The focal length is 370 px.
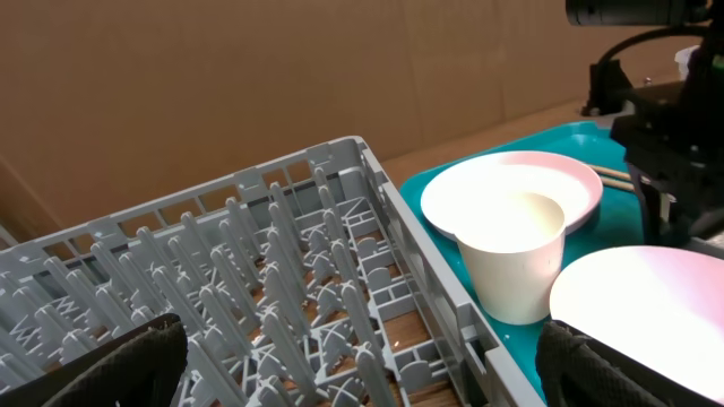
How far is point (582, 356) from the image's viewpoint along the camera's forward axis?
0.253 ft

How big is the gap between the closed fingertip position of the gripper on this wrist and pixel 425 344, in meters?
0.186

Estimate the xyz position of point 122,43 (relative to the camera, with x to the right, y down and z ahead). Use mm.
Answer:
(-325, -218, 491)

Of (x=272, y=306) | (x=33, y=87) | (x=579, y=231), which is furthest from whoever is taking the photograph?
(x=33, y=87)

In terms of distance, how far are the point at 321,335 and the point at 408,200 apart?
219 mm

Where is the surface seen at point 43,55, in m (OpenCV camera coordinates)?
(-0.428, -0.199, 0.487)

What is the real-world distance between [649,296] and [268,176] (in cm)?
39.5

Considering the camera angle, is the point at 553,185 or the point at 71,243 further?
the point at 71,243

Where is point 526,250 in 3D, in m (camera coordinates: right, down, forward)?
(0.101, 0.028, 0.227)

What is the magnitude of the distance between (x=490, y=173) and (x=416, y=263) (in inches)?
9.66

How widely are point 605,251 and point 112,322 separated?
0.454 m

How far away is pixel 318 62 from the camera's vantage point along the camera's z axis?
21.18 inches

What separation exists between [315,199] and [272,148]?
157 millimetres

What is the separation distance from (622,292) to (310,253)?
0.926 ft

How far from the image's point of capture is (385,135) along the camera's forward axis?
1.993 feet

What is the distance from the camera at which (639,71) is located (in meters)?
0.636

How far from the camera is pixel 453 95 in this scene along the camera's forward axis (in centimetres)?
59.5

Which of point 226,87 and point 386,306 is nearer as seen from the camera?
point 386,306

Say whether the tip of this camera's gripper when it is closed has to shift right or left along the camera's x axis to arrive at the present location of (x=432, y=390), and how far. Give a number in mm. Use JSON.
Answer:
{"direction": "right", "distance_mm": 49}

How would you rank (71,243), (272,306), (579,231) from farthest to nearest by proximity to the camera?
(71,243), (579,231), (272,306)

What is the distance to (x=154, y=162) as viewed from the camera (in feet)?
1.880

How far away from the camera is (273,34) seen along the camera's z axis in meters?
0.512

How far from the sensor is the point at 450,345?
214 millimetres

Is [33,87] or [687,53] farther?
[33,87]

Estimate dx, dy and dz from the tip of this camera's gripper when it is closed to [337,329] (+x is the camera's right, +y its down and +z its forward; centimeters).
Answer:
(-2.0, 6.7, 20.1)

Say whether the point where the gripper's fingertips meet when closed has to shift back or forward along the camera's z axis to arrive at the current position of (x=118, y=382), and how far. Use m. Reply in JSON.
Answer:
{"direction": "back", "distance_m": 0.025}

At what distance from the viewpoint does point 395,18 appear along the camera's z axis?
1.728 feet
